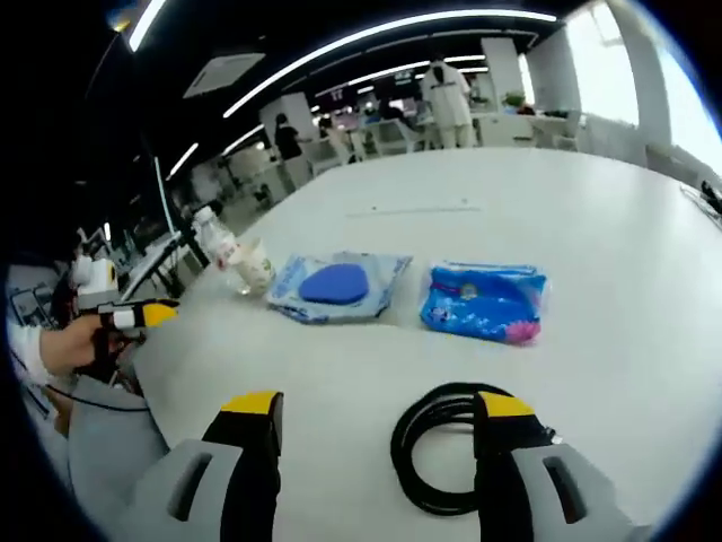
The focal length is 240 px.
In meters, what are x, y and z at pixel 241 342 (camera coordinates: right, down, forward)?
(-0.193, 0.091, 0.307)

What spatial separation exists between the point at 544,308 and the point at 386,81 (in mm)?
3401

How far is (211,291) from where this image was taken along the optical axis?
474 mm

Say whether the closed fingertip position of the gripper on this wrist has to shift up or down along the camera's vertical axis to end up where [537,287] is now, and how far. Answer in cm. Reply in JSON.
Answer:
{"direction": "up", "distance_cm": 4.9}

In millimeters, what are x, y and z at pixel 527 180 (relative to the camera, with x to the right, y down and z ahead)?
(381, -249, 459)

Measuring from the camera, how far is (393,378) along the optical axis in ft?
0.69

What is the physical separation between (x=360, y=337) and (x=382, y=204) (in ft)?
1.19

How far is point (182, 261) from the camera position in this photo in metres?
1.48

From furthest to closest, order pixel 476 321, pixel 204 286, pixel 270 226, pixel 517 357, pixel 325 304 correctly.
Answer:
pixel 270 226
pixel 204 286
pixel 325 304
pixel 476 321
pixel 517 357

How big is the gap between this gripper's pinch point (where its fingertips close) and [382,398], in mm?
86

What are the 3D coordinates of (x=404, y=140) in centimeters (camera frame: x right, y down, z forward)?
(35.1, -154.2, 228.0)

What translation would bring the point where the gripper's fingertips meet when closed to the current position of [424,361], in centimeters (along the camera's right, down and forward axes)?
(3.8, 2.1, 8.6)

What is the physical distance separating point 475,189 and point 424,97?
2454 millimetres

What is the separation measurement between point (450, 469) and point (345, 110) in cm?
374.3

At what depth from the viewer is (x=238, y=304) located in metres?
0.39

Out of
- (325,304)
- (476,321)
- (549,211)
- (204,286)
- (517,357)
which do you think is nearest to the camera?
(517,357)

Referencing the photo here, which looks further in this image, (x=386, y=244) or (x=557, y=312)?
(x=386, y=244)

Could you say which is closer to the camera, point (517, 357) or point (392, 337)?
point (517, 357)

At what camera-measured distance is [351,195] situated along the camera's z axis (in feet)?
2.14

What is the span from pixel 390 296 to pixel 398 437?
6.86 inches

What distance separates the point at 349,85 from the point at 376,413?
3738mm

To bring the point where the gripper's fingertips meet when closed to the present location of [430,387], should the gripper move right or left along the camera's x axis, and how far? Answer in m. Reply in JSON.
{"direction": "right", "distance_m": 0.040}

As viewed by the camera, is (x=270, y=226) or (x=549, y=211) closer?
(x=549, y=211)

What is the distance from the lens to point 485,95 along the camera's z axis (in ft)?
10.23

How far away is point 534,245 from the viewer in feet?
0.94

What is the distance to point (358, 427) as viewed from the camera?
0.592ft

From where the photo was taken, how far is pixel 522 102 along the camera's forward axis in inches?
82.55
